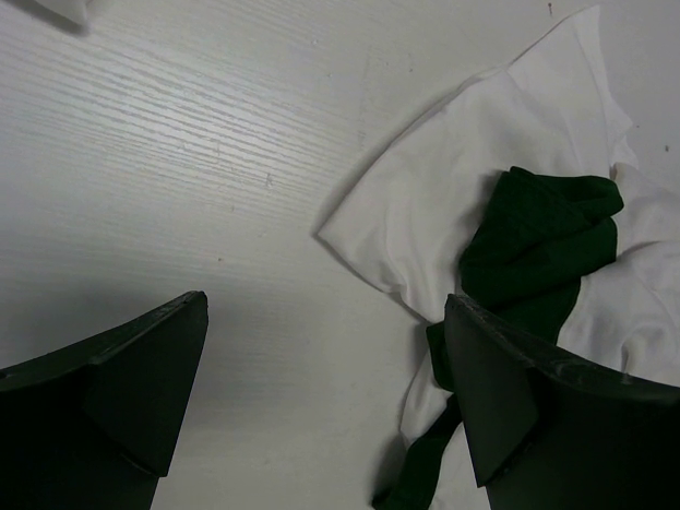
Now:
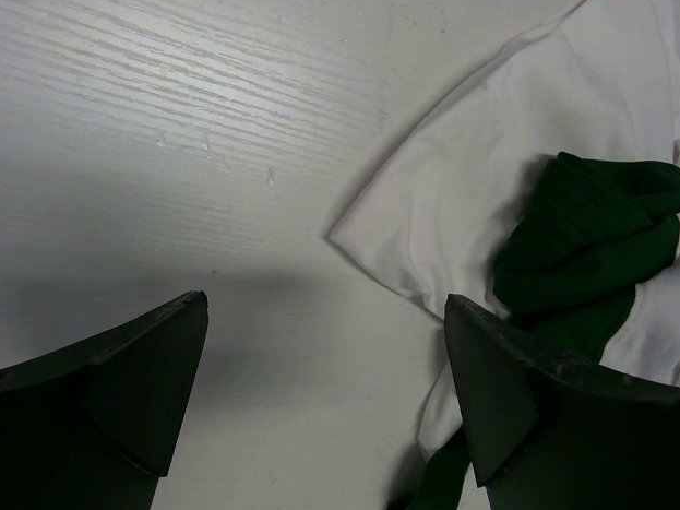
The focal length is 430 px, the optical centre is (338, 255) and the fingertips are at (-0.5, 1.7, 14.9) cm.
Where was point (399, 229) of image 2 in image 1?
[377, 227]
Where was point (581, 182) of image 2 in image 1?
[528, 190]
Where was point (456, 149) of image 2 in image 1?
[424, 162]
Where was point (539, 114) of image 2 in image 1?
[492, 136]
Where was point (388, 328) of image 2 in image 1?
[369, 320]
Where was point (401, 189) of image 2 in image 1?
[378, 195]
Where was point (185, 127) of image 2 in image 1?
[201, 138]
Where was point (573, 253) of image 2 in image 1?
[526, 250]
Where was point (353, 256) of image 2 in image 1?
[337, 250]
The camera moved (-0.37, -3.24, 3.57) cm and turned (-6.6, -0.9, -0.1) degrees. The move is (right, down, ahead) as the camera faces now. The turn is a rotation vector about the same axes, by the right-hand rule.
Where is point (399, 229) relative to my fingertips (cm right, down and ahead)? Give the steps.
In image 1: (377, 227)
Lens distortion: small
With the camera's turn undone = (377, 227) rotated by (6.6, 0.9, 0.1) degrees = (385, 177)
Parallax in y = 177 - 229 = -52 px
Pixels from centre = 177 - 255 = -78 px
Depth = (focal length * move down - pixels from centre * move ahead) / parallax = (430 * (-3.24) - (-78) * 3.57) / (-52) = (-1393.2 - (-278.46)) / (-52) = -1114.74 / (-52) = 21.4 cm
Right of the camera = (x - centre x) * depth / focal length = (399 - 338) * 21.4 / 430 = 3.0 cm
Down from the camera = (y - centre y) * depth / focal length = (229 - 255) * 21.4 / 430 = -1.3 cm
From the fingertips = (right, down, depth) - fingertips = (3.0, -1.3, 21.4) - (-0.5, 1.7, 14.9) = (3.5, -3.0, 6.5) cm
Between the fingers? no
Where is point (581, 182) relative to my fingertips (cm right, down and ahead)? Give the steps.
In image 1: (528, 190)
Lens distortion: small
With the camera's turn undone = (528, 190) rotated by (6.6, 0.9, 0.1) degrees = (541, 138)
Parallax in y = 138 - 182 = -44 px
Pixels from centre = 138 - 255 = -117 px
Depth = (focal length * move down - pixels from centre * move ahead) / parallax = (430 * (-3.24) - (-117) * 3.57) / (-44) = (-1393.2 - (-417.69)) / (-44) = -975.51 / (-44) = 22.2 cm
Right of the camera = (x - centre x) * depth / focal length = (581 - 338) * 22.2 / 430 = 12.5 cm
Down from the camera = (y - centre y) * depth / focal length = (182 - 255) * 22.2 / 430 = -3.8 cm
From the fingertips = (right, down, depth) - fingertips = (12.5, -3.8, 22.2) - (-0.5, 1.7, 14.9) = (13.0, -5.5, 7.3) cm
Between the fingers? no
